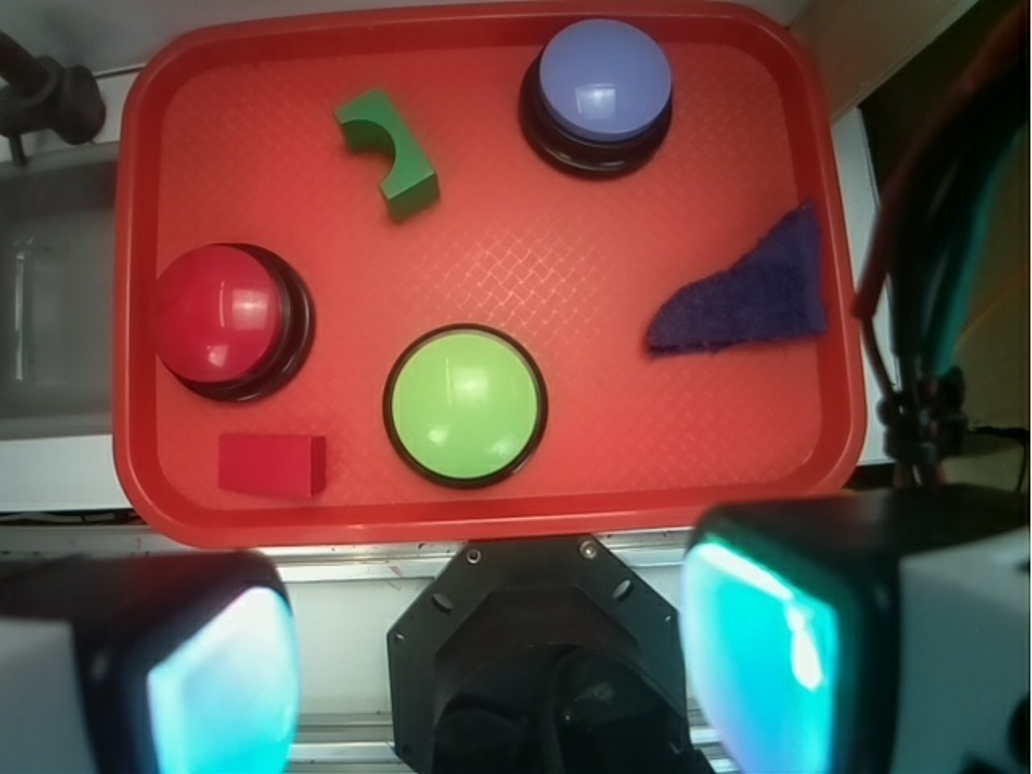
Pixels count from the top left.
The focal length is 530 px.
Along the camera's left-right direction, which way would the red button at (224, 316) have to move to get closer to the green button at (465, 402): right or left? Right.
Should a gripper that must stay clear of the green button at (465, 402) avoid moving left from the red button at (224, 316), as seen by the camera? No.
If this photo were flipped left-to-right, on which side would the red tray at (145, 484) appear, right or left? Right.
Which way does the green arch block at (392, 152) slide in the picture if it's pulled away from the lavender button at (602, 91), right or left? Left.
